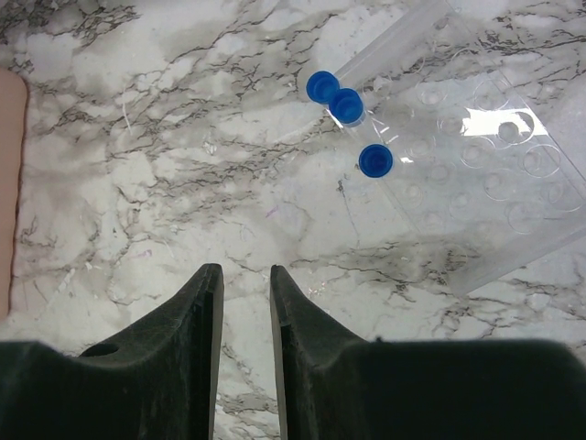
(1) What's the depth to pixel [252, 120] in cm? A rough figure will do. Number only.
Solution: 27
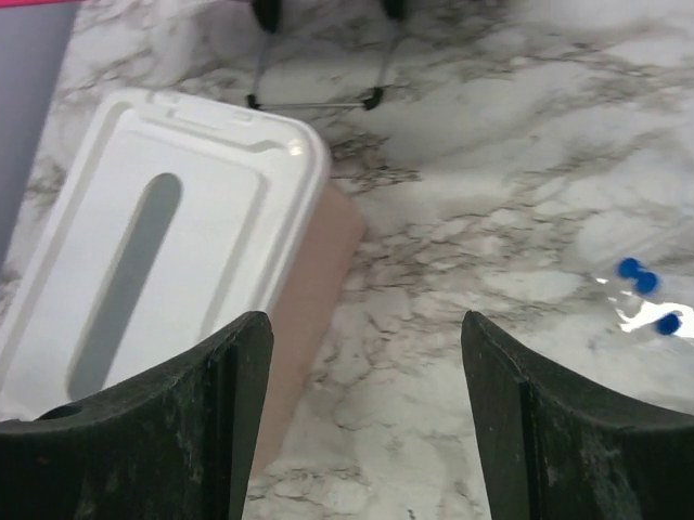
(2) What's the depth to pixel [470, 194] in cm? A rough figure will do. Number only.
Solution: 40
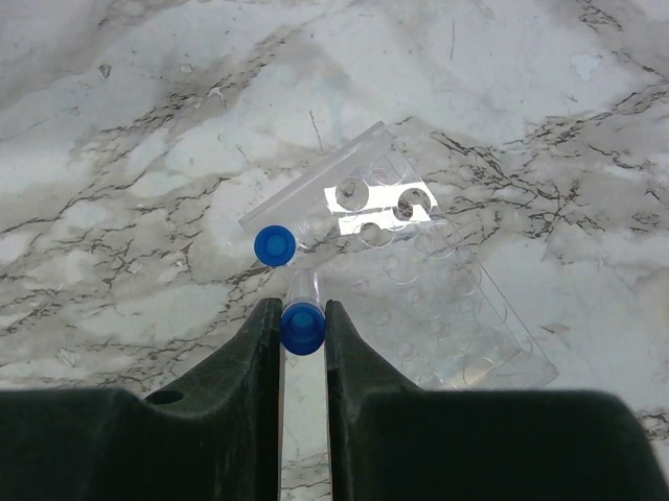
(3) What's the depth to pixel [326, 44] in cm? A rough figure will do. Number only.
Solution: 23
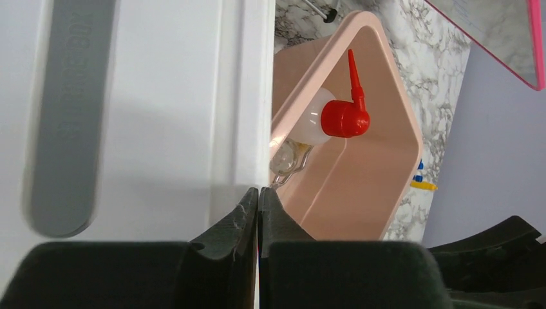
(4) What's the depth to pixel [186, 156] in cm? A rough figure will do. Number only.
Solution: 17
